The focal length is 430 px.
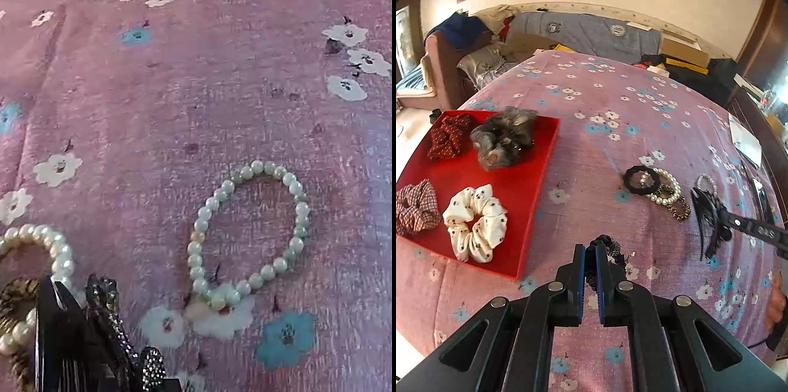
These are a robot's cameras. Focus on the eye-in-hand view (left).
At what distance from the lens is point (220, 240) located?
0.181m

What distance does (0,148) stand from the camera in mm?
253

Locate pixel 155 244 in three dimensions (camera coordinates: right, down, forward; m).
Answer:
(-0.018, 0.022, 0.187)

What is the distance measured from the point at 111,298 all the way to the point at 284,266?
7.0 centimetres

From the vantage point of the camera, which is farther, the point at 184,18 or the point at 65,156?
the point at 184,18

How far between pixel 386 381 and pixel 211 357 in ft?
0.221

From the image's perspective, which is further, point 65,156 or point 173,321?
point 65,156

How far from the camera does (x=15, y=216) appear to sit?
0.712 ft

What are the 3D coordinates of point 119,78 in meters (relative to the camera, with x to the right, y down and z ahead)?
(-0.045, -0.074, 0.258)

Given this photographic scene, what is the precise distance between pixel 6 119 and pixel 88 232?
0.124 m

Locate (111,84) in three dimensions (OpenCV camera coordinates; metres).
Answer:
(-0.050, -0.071, 0.257)

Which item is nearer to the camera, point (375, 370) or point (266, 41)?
point (375, 370)

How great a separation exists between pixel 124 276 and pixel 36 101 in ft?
0.500

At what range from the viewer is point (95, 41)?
0.955 ft

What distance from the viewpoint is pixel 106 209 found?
204 mm

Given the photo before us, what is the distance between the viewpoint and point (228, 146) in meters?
0.208

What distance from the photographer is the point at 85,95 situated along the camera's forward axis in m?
0.258

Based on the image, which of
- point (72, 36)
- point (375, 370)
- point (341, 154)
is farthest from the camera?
point (72, 36)

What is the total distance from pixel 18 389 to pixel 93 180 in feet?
0.358

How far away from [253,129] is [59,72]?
150mm

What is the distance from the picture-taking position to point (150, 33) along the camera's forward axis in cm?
27.8

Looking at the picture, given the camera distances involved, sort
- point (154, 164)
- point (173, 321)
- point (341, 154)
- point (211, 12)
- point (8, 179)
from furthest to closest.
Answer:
1. point (211, 12)
2. point (8, 179)
3. point (154, 164)
4. point (341, 154)
5. point (173, 321)

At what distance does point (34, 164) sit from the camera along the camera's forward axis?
234 millimetres
